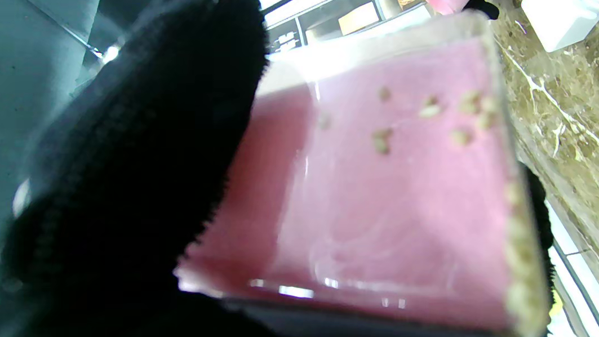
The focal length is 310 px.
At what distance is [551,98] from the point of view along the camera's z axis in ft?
1.10

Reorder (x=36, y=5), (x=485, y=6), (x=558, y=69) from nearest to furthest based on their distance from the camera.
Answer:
(x=558, y=69)
(x=485, y=6)
(x=36, y=5)

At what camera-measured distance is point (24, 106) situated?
181.2 cm

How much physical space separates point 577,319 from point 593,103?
0.30 m

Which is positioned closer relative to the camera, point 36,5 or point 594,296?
point 594,296

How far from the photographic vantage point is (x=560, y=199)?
40.7cm

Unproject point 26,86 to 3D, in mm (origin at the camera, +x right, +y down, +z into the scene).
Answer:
(-1596, -478, 1830)

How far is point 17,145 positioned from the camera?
175.5 cm

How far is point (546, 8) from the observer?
0.847ft

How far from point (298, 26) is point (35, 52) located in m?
1.84

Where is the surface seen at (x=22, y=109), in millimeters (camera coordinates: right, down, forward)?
(-1599, -341, 1801)

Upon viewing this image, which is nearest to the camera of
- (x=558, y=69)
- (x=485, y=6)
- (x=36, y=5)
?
(x=558, y=69)

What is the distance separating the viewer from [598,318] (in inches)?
14.92

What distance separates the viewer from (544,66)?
324mm

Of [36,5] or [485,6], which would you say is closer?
[485,6]

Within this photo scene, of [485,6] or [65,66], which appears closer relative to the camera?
[485,6]

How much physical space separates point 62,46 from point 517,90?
98.71 inches

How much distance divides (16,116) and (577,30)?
2.40 metres

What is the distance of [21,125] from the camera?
1.78m

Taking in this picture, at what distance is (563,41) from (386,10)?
762 millimetres

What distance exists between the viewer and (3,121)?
1732 millimetres

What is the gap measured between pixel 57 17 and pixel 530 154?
262.5 centimetres

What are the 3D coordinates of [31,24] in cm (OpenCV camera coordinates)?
(-162.5, -87.2, 190.0)
